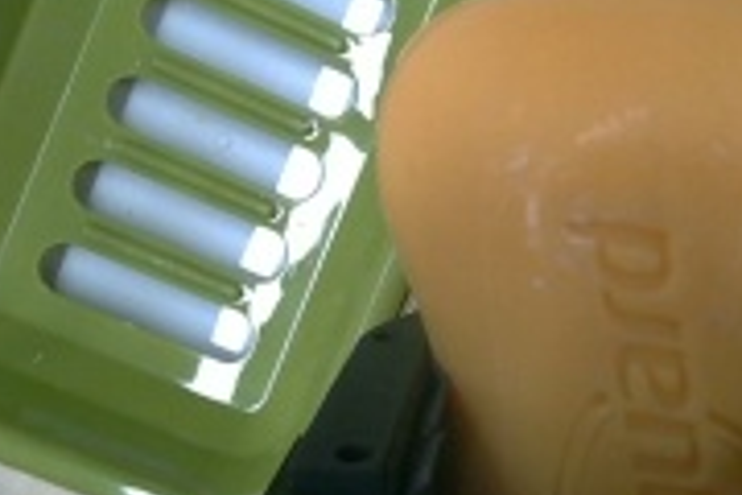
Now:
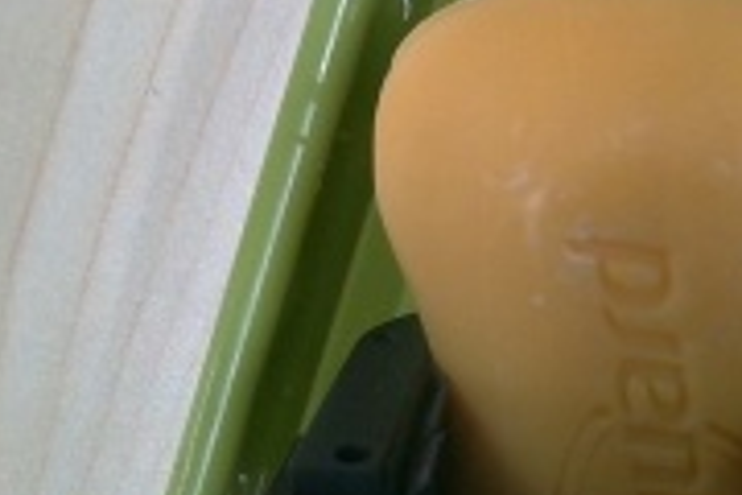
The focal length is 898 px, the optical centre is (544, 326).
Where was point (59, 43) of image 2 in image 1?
out of view
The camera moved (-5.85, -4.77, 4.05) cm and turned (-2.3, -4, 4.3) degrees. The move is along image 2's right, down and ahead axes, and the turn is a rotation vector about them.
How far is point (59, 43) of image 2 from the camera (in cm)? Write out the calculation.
Same point in image 1: out of view, so can't triangulate
Estimated depth ≈ 13.4 cm
